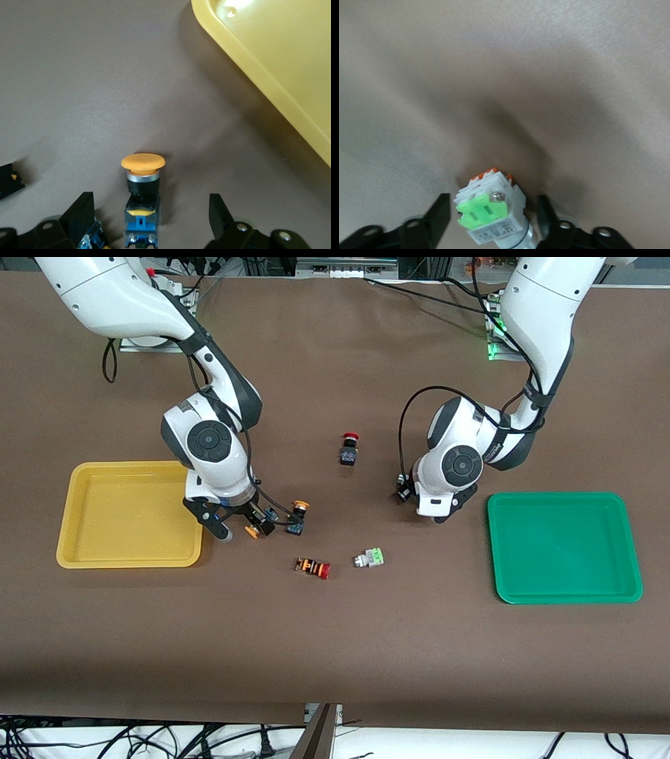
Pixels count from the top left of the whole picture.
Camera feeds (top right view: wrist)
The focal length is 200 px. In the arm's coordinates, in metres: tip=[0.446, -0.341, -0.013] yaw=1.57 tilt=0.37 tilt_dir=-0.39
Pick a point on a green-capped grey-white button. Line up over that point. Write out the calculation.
Green-capped grey-white button: pixel (491, 214)
Where the gripper would land: (493, 202)
Error right in the picture ≈ 0.006 m
Error up in the picture ≈ 0.021 m (measured parallel to the ground, though from here the point appears below the landing spot)
Picture right, in the arm's axes = (cos(yaw), sin(yaw)) = (cos(1.57), sin(1.57)) = (0.001, 1.000)
Picture up, in the arm's axes = (-sin(yaw), cos(yaw)) = (-1.000, 0.001)
Move = error right × picture right + error up × picture up = 0.006 × (0.001, 1.000) + 0.021 × (-1.000, 0.001) = (-0.021, 0.006) m
New position = tip + move = (0.446, -0.341) + (-0.021, 0.006) = (0.425, -0.335) m
Distance to move = √((-0.021)² + 0.006²) = 0.022 m
Lined up to begin with (within 0.02 m)? 0.022 ≥ 0.02, so no
